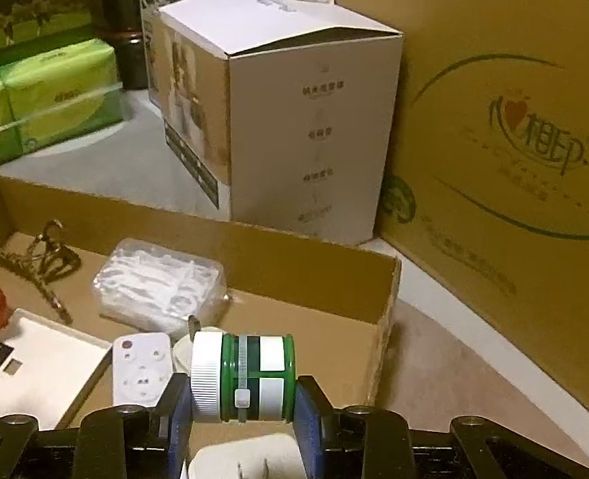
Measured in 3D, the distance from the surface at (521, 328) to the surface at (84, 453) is 0.334 m.
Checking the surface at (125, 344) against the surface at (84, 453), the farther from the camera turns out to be the surface at (125, 344).
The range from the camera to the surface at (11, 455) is 0.069 m.
